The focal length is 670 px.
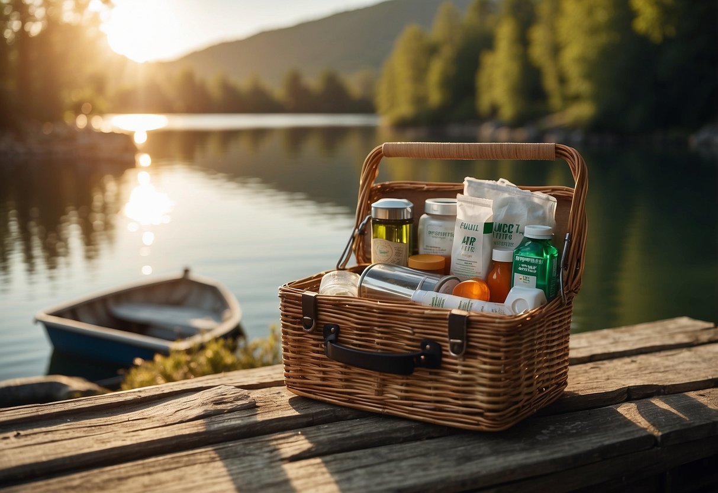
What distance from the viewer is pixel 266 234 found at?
13.1 m

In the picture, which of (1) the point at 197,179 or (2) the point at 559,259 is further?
(1) the point at 197,179

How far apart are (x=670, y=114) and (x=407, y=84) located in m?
28.5

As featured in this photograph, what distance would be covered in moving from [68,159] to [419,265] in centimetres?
3441

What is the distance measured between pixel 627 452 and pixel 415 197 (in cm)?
114

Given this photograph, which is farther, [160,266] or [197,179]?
[197,179]

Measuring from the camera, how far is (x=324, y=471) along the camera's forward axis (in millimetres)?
1650

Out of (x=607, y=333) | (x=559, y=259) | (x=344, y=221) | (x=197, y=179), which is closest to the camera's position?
(x=559, y=259)

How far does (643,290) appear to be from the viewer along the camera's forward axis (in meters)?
9.37

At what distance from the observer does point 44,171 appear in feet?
89.5

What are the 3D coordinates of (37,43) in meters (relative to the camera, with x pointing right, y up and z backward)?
(-18.17, 11.46, -37.66)

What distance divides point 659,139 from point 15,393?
3980cm

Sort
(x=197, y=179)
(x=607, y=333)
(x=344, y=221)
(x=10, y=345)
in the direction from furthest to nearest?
(x=197, y=179)
(x=344, y=221)
(x=10, y=345)
(x=607, y=333)

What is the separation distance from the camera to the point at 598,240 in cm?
1258

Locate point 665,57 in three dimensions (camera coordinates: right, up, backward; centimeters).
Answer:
(1687, 1042, -3672)

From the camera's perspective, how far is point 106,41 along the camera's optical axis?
4022cm

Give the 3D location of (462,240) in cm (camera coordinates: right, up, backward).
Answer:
(32, 2, -207)

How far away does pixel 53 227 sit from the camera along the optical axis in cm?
1498

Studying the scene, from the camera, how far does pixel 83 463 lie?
1.69 meters

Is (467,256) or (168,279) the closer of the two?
(467,256)

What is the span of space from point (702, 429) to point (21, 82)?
4165 cm

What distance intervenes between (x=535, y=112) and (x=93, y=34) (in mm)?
28888

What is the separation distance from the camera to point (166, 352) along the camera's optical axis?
18.0ft
